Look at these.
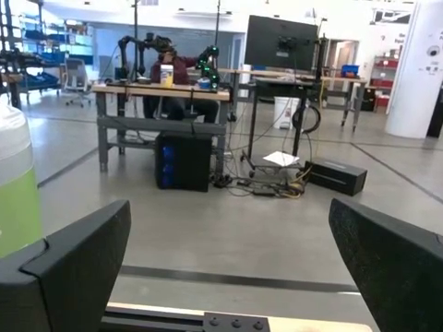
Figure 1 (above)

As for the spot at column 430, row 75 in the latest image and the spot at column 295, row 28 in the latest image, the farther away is the spot at column 430, row 75 in the latest image.
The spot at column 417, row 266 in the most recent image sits 0.07 m from the camera.
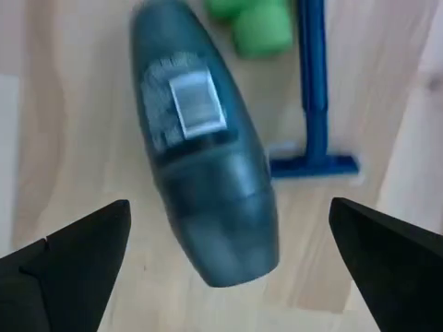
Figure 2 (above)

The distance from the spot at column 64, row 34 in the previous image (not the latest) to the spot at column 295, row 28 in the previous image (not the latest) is 3.21 m.
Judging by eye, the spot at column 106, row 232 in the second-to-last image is 0.08 m from the camera.
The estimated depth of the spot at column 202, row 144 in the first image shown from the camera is 2.00 m.
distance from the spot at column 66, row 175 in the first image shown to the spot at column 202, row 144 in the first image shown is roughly 1.02 m
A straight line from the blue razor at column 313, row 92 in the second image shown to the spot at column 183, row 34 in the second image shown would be 0.06 m long.
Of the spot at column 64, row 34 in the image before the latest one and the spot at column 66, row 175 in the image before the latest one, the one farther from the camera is the spot at column 64, row 34 in the image before the latest one.
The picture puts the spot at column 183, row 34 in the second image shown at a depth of 0.11 m.
